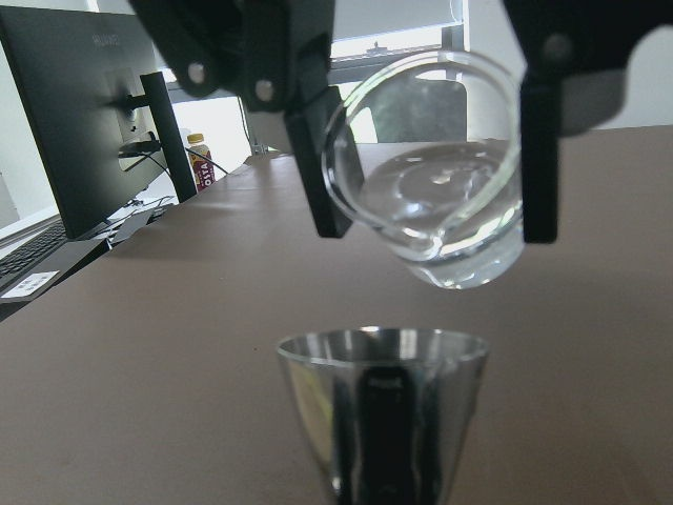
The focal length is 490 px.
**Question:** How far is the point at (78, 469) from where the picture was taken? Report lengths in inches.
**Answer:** Approximately 13.8 in

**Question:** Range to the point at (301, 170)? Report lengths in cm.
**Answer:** Approximately 14.7 cm

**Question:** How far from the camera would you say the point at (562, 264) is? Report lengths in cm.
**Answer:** Approximately 52.5 cm

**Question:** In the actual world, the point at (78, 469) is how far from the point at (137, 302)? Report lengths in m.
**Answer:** Approximately 0.253 m

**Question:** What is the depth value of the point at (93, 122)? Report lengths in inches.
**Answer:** Approximately 31.3 in

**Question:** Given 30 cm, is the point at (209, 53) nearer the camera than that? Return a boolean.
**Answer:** True

